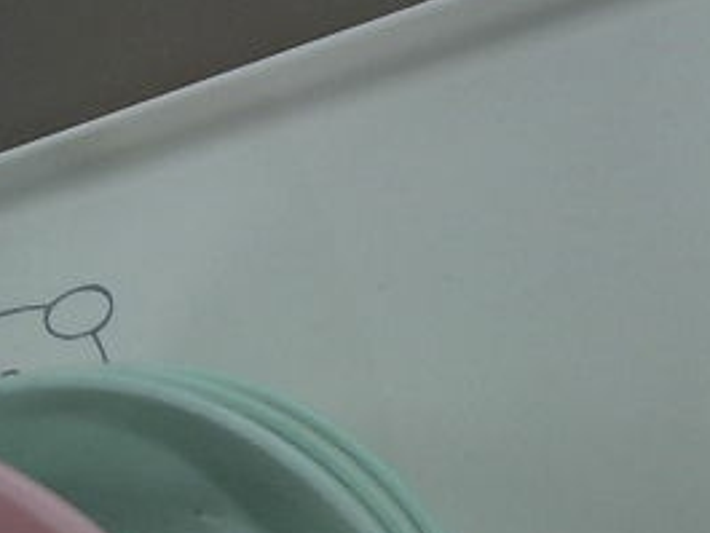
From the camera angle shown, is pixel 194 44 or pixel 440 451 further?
pixel 194 44

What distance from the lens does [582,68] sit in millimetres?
273

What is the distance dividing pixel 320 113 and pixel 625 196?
70 millimetres

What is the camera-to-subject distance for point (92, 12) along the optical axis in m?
0.305

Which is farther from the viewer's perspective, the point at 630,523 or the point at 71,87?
the point at 71,87

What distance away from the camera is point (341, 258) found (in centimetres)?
28.3

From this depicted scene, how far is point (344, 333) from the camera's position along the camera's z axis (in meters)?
0.282

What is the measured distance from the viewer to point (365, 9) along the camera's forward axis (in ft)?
0.942

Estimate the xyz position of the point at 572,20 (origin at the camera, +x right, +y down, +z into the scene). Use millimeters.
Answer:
(46, -53, 274)

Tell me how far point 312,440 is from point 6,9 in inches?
5.38

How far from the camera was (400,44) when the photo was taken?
28.0cm

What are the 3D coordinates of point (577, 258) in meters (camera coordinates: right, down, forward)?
(0.046, -0.002, 0.270)

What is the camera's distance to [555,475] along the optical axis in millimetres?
268

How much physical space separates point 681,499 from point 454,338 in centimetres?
5.6

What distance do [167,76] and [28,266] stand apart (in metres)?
0.059

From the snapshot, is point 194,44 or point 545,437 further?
point 194,44

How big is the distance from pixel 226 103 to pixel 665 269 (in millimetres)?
104

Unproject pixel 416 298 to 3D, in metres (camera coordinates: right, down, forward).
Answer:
(0.013, 0.007, 0.278)

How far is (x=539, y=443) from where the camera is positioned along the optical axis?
0.884 feet

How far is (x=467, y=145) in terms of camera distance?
27.8cm
